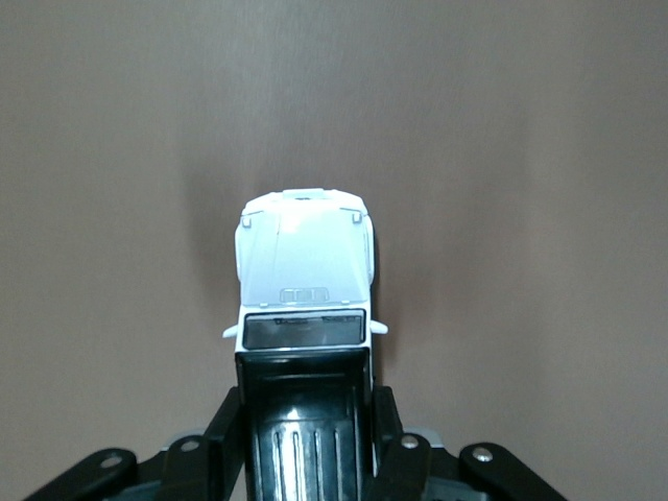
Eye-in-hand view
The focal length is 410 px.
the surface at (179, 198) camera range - 0.167 metres.
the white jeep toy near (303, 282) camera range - 0.145 metres.
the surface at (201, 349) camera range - 0.175 metres.
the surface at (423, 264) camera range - 0.172 metres.
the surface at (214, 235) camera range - 0.169 metres.
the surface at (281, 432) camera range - 0.134 metres.
